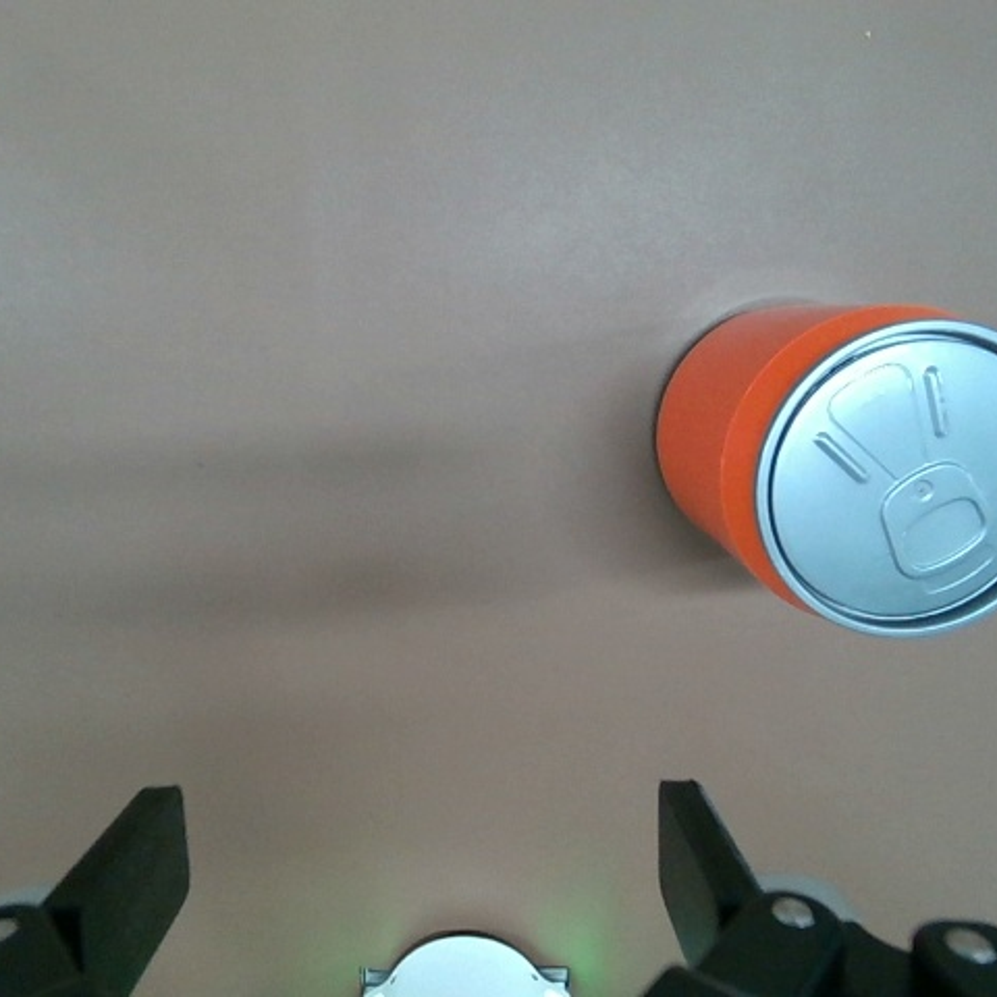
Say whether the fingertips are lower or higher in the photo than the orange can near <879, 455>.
In the photo, the fingertips appear lower than the orange can near <879, 455>.
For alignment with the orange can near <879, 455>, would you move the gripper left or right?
Compared with the jaws, the orange can near <879, 455> is off to the right.
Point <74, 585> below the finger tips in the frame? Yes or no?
No.
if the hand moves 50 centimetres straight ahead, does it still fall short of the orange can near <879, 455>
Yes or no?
No.
